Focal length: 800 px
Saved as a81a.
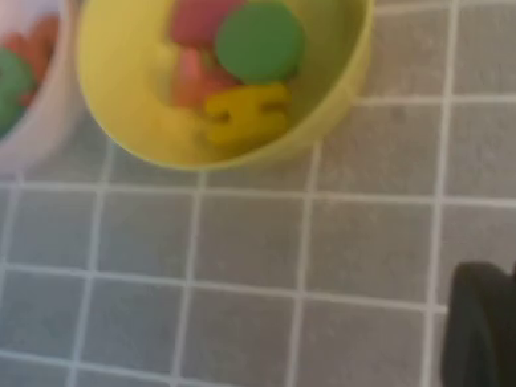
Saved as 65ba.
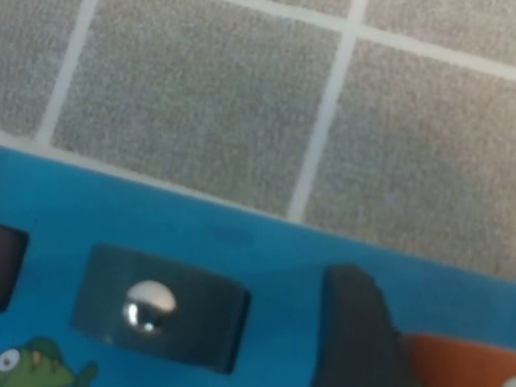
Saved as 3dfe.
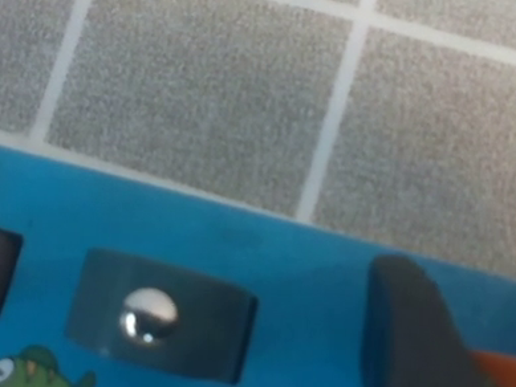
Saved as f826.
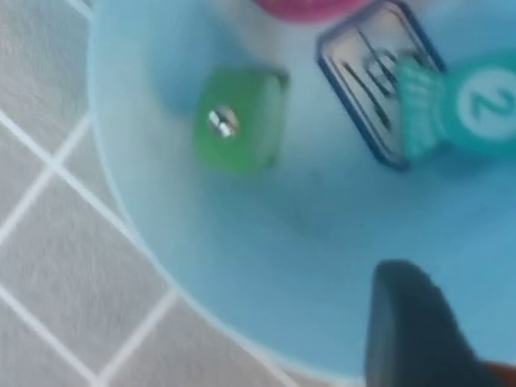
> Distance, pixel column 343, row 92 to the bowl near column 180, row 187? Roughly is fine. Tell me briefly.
Best guess: 5 cm.
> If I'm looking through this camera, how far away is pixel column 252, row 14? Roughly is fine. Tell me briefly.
Depth: 20 cm.
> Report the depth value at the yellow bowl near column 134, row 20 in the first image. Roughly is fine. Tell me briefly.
Estimated at 34 cm.
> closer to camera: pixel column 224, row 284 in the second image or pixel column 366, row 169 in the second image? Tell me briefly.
Going with pixel column 224, row 284 in the second image.
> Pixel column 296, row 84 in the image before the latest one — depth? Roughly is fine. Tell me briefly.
14 cm from the camera.
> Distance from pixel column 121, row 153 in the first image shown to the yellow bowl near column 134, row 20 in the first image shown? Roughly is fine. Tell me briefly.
~6 cm
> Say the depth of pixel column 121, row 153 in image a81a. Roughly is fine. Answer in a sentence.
It's about 35 cm away.
